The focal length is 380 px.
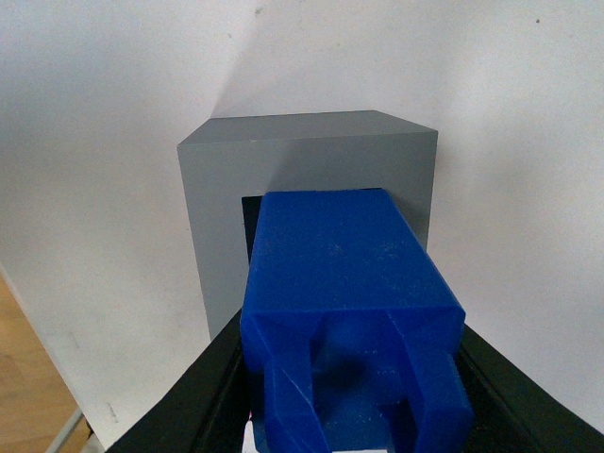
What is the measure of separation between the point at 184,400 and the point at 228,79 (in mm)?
159

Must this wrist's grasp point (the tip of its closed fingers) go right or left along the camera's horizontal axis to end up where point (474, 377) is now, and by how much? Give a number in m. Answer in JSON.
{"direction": "right", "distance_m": 0.026}

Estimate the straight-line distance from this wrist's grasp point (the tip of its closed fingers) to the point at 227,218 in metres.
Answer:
0.053

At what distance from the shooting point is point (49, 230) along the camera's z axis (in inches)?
8.11

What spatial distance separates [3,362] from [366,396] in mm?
1478

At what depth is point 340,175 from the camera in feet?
0.412

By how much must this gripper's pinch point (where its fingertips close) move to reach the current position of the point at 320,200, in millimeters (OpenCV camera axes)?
(-2, -32, 17)

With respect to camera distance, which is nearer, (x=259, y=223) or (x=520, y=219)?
(x=259, y=223)

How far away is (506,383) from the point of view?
69 mm

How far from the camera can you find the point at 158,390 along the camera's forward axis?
0.846ft

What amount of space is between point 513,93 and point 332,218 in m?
0.154

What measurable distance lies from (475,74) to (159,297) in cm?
21.7

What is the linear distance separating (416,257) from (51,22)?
19.2 centimetres

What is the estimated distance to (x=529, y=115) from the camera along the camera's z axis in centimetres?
20.2

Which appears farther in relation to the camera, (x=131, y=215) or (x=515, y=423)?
(x=131, y=215)

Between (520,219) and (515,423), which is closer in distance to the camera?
(515,423)

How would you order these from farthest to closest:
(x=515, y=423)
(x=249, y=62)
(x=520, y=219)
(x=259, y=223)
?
(x=520, y=219) > (x=249, y=62) > (x=259, y=223) > (x=515, y=423)

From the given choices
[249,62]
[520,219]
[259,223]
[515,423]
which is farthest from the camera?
[520,219]

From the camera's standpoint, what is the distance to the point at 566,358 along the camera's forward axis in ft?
0.900

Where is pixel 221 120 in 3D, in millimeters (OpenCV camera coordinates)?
(-39, -53, 181)

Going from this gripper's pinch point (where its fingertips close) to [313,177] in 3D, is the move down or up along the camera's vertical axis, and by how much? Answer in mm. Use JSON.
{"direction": "up", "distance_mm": 40}

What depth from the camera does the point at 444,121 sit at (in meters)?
0.199

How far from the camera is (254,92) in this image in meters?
0.187

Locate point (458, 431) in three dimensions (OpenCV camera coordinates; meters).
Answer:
(0.027, 0.035, 0.064)

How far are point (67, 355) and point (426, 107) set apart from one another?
264 millimetres

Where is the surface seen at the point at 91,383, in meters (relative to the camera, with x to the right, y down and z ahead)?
(-0.142, 0.103, 0.250)

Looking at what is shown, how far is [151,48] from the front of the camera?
0.578 ft
